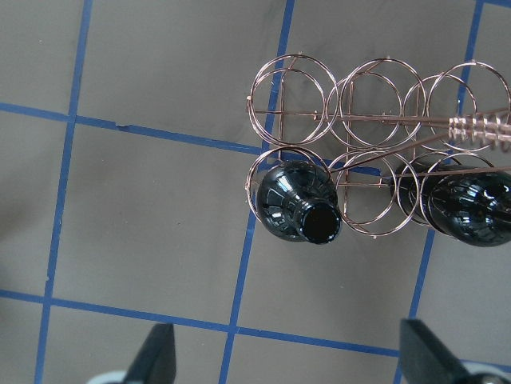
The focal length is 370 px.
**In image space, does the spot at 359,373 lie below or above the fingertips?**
In the photo, the spot at 359,373 is below the fingertips.

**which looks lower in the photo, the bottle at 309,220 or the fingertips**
The fingertips are lower in the photo.

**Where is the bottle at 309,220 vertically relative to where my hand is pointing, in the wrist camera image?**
The gripper's vertical error to the bottle at 309,220, expressed in its own frame, is 36 millimeters up.

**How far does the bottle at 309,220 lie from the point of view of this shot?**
The bottle at 309,220 appears at a camera distance of 223 millimeters.

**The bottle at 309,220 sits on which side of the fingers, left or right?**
The bottle at 309,220 is positioned to the gripper's right.

